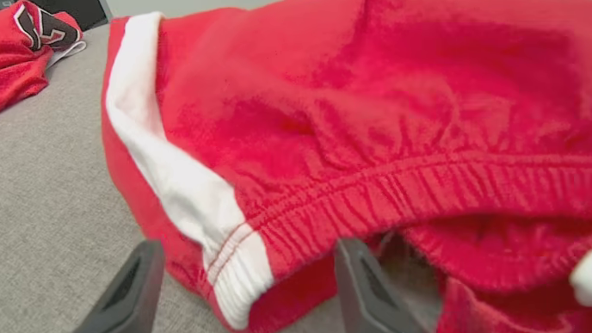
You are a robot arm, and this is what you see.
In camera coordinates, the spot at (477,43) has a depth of 14.4 cm.
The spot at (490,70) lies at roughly 14.2 cm from the camera.
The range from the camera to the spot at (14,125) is 29.0 cm.
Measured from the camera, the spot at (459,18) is 14.8 cm away.
